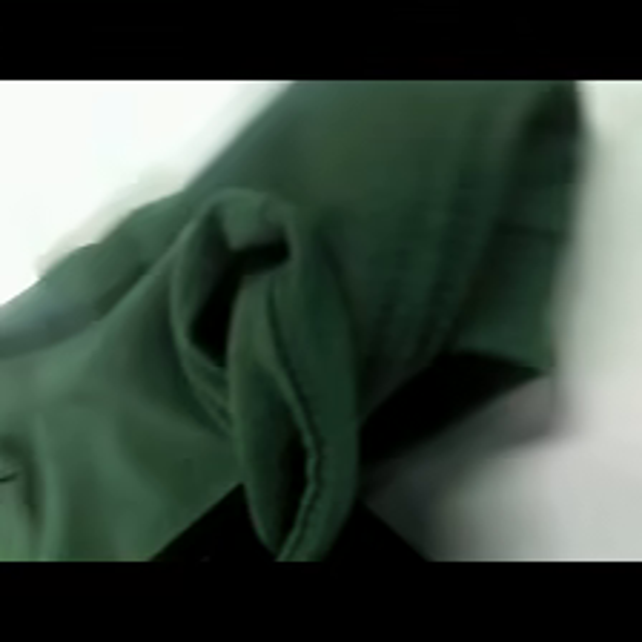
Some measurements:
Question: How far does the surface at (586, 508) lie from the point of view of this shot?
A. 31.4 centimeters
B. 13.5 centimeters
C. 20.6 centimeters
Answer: B. 13.5 centimeters

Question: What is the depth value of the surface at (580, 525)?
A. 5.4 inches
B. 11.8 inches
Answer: A. 5.4 inches

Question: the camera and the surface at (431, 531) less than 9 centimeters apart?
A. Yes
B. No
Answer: B. No

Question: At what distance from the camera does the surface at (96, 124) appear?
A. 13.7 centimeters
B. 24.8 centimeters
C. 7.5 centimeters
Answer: B. 24.8 centimeters

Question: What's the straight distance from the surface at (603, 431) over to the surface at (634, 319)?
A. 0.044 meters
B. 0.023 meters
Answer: B. 0.023 meters

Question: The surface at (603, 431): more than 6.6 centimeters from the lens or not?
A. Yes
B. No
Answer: A. Yes

